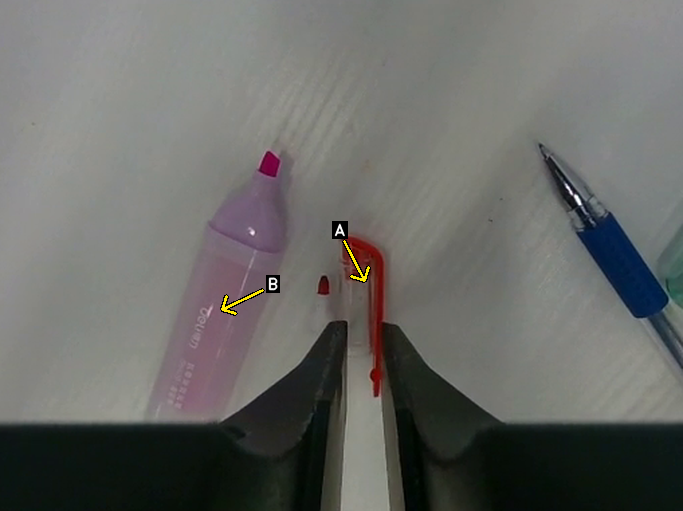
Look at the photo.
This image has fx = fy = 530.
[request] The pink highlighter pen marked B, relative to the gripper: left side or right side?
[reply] To bring the tool in line with the pink highlighter pen marked B, nudge it left.
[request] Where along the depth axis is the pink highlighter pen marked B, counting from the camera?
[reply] The pink highlighter pen marked B lies at roughly 156 millimeters from the camera.
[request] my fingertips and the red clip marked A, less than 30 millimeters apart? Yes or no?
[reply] yes
